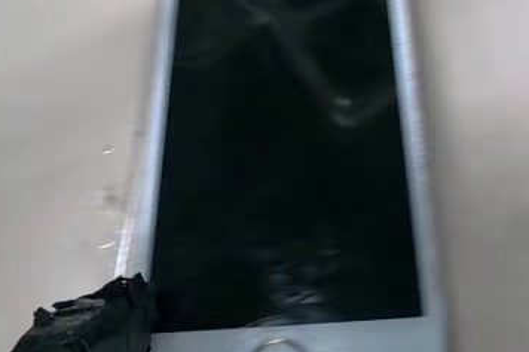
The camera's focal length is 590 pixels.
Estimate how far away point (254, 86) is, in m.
0.130
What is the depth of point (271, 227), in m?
0.115
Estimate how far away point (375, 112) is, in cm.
12.2
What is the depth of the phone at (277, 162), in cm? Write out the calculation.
True size ≈ 6.3 cm
Edges: (138, 169), (429, 155)
Size in pixels = √((429 - 138)² + (169 - 155)²) = 291 px
Depth = focal length × true size / size in pixels = 590 × 6.3 / 291 = 12.8 cm
